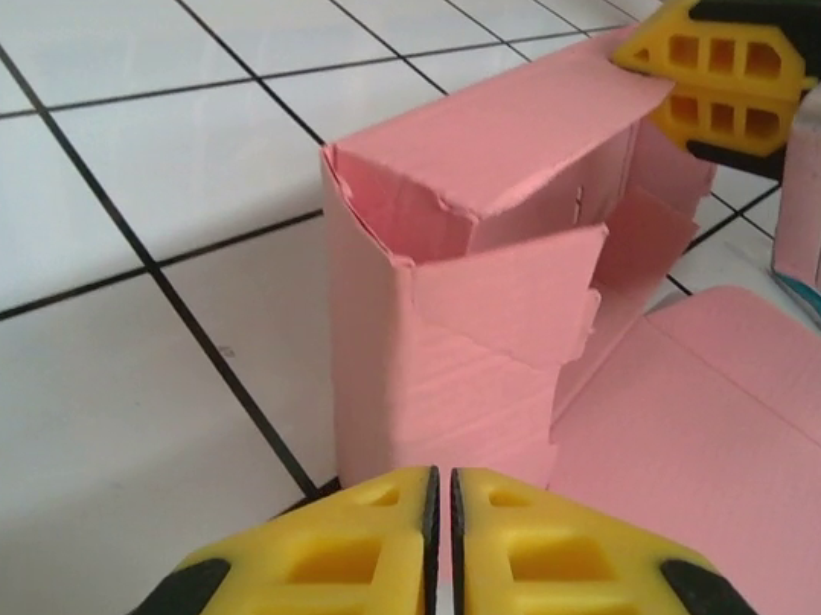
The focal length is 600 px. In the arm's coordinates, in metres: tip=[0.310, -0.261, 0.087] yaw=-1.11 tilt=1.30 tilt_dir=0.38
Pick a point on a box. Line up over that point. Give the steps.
Box: at (471, 318)
Going straight down, the gripper lands: below the image
Offset right in the image ≈ 0.002 m
Offset up in the image ≈ 0.029 m
Image right, in the arm's axes = (cos(yaw), sin(yaw)) = (cos(-1.11), sin(-1.11)) = (0.445, -0.896)
Image up, in the arm's axes = (-sin(yaw), cos(yaw)) = (0.896, 0.445)
Move = offset right × image right + offset up × image up = 0.002 × (0.445, -0.896) + 0.029 × (0.896, 0.445) = (0.027, 0.011) m
Target = tip + move = (0.310, -0.261) + (0.027, 0.011) = (0.337, -0.250) m
Length of the move = √(0.027² + 0.011²) = 0.029 m
Lined up before the move (within 0.02 m)? 0.029 ≥ 0.02, so no
